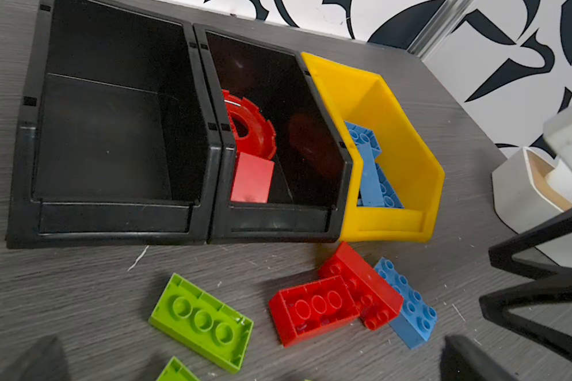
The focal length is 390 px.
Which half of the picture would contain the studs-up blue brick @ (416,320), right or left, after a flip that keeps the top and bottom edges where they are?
left
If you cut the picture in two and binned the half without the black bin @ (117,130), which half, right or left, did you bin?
right
